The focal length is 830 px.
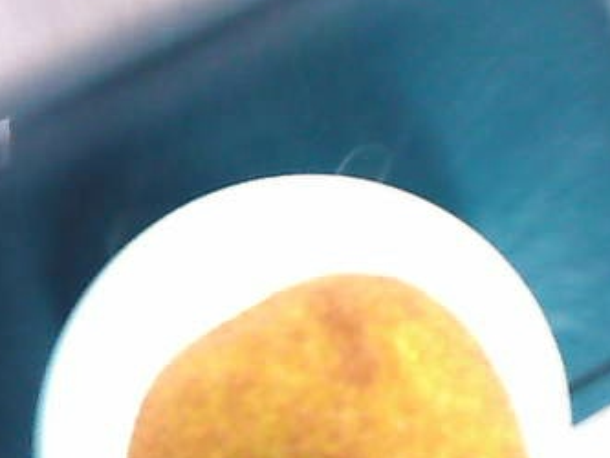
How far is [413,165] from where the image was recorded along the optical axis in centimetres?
27.0

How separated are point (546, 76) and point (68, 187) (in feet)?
0.51

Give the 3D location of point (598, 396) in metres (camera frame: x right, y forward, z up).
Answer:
(0.099, 0.272, -0.056)

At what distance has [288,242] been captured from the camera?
216mm

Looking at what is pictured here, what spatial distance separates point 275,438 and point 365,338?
16mm

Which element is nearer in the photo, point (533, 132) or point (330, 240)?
point (330, 240)

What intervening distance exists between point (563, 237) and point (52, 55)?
171 mm

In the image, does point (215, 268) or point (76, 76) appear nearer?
point (215, 268)

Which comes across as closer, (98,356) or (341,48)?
(98,356)

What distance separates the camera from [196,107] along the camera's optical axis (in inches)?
10.37

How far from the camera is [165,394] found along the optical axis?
10.5 centimetres

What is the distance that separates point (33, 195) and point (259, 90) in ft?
0.25

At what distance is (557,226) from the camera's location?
0.898 feet

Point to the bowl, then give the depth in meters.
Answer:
(305, 233), 0.216 meters

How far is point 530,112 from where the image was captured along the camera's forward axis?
0.899ft

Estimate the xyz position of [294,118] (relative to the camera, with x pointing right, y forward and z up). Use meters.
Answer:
(-0.003, 0.266, 0.035)

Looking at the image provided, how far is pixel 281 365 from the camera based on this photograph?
0.325 feet

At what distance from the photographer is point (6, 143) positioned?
0.839 ft
